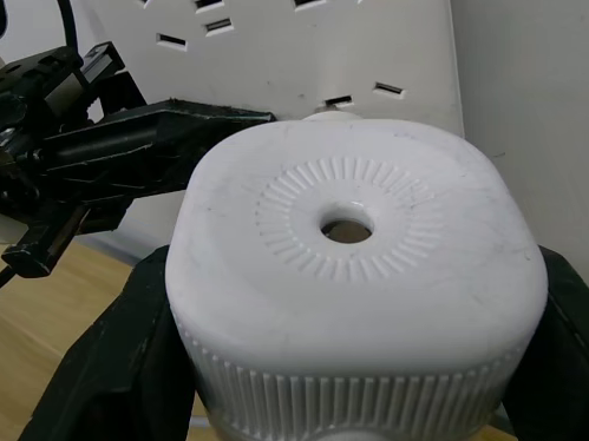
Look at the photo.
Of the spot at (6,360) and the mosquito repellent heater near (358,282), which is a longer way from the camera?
the spot at (6,360)
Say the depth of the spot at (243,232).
7.1 cm
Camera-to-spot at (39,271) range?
14.4 cm
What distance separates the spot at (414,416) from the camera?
6.5 cm
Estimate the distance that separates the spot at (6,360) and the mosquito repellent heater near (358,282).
44.1 cm
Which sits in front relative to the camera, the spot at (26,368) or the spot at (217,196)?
the spot at (217,196)
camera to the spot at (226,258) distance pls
6.7 cm
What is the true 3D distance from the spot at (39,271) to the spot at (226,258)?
10.4 cm
